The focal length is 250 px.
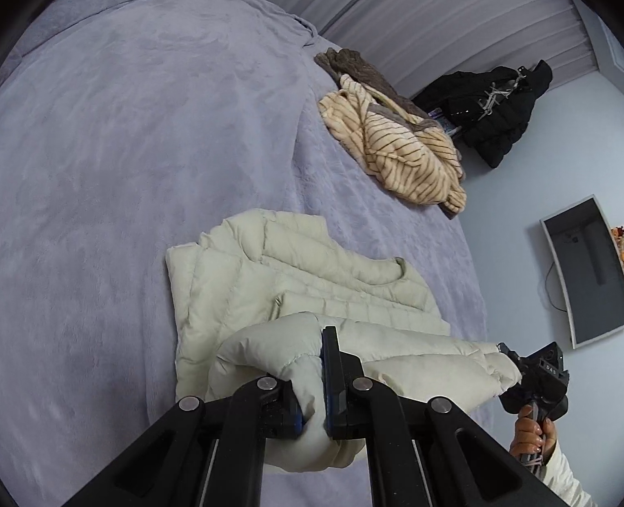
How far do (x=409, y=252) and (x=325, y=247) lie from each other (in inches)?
10.06

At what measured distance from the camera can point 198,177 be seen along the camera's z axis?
0.256 metres

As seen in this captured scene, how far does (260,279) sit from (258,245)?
0.037m

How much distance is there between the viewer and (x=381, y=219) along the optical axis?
474 millimetres

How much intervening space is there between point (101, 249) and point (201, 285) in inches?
4.18

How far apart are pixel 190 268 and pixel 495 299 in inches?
59.16

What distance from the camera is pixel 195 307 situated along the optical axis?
186 mm

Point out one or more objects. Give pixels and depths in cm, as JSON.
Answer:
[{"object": "bed", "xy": [110, 174], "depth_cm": 18.6}, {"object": "striped garment", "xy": [396, 150], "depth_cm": 48.0}, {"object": "cream jacket", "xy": [298, 276], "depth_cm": 27.1}]

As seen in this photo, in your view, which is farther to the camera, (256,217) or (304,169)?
(304,169)

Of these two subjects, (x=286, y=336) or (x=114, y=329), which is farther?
(x=114, y=329)

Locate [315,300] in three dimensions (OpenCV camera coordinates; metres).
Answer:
(0.003, 0.047, 0.249)

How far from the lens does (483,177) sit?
1413mm

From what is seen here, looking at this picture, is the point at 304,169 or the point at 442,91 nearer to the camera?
the point at 304,169

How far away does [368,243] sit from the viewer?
1.339 feet

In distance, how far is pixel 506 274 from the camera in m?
1.121

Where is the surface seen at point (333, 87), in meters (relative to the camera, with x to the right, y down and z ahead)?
(0.060, -0.480, 0.608)

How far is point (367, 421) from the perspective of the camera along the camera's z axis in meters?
0.063

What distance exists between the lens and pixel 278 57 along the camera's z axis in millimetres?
464
